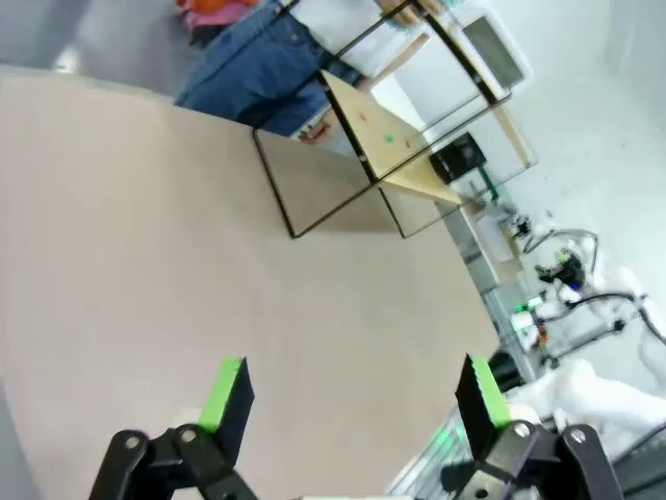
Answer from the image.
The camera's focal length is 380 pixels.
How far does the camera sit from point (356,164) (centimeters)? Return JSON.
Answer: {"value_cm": 87.7}
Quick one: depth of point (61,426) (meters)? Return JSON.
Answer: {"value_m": 0.215}
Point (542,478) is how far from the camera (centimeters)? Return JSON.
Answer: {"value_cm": 8.1}
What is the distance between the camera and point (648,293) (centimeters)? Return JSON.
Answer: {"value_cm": 256.9}
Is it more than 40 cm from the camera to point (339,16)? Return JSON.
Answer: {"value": true}
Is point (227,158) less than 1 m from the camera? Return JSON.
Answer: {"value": true}
